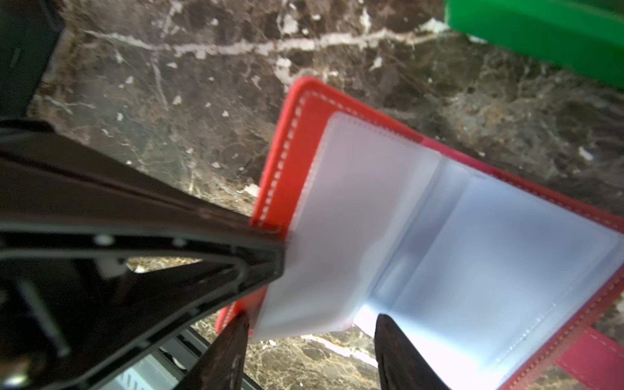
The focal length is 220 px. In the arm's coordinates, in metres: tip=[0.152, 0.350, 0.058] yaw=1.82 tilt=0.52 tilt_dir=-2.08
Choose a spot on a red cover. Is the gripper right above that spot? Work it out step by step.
Red cover: at (313, 100)
Where the gripper would land: (335, 280)
Offset right in the picture ≈ 0.011 m (measured parallel to the ground, though from here the point appears left of the landing spot)
Offset up in the picture ≈ 0.080 m
Picture right, in the arm's axes = (cos(yaw), sin(yaw)) = (cos(1.82), sin(1.82)) = (-0.247, 0.969)
Picture up, in the arm's axes = (-sin(yaw), cos(yaw)) = (-0.969, -0.247)
Move = offset right × picture right + offset up × picture up = 0.011 × (-0.247, 0.969) + 0.080 × (-0.969, -0.247) = (-0.080, -0.009) m
New position = tip + move = (0.152, 0.350) + (-0.080, -0.009) = (0.072, 0.341) m
Length of the move = √((-0.080)² + (-0.009)²) = 0.081 m
Lined up (within 0.02 m)? 0.081 ≥ 0.02, so no
